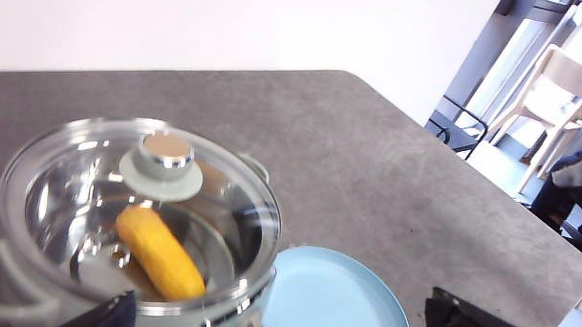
Suppose the corn is centered in the frame; which way should the camera turn to center the lid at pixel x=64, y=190 instead, left or right?
Answer: left
From the camera's view, the space between the corn and the lid lies on which side of the corn, left or right?
Answer: left
